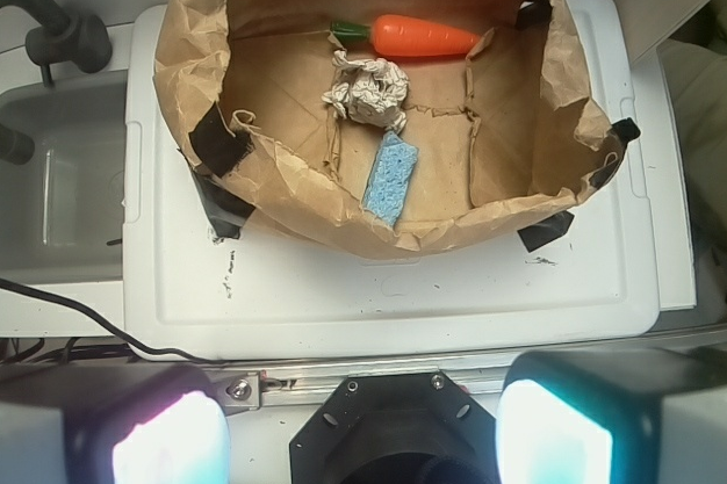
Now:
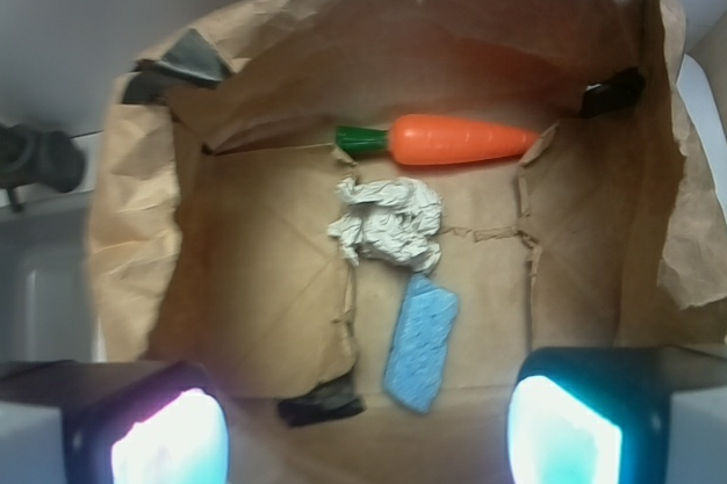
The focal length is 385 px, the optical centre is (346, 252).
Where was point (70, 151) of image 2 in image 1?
[103, 34]
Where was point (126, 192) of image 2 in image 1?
[192, 20]
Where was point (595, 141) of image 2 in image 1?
[524, 46]
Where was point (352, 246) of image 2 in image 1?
[341, 103]
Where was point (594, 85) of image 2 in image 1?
[525, 3]
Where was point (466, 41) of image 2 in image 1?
out of view
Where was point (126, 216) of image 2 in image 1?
[191, 37]
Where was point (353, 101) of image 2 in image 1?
[345, 3]
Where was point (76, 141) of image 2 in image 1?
[107, 29]
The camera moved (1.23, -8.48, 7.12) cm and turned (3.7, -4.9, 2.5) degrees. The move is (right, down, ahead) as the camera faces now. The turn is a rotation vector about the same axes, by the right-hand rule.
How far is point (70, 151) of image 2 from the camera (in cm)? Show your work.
Same point in image 1: (103, 34)
Lens distortion: too large to triangulate
Depth ≈ 27.2 cm
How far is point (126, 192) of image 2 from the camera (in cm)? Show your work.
Same point in image 1: (192, 20)
Lens distortion: too large to triangulate
Depth ≈ 13.9 cm
